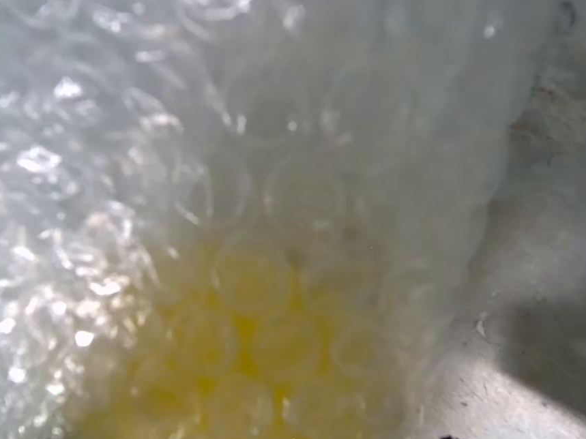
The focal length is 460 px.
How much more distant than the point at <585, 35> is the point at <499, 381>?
2.2 cm
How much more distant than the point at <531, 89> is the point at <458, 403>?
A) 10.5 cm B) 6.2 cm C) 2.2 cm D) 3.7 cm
C
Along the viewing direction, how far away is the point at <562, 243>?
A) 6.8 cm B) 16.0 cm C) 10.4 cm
C
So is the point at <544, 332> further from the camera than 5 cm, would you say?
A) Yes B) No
A
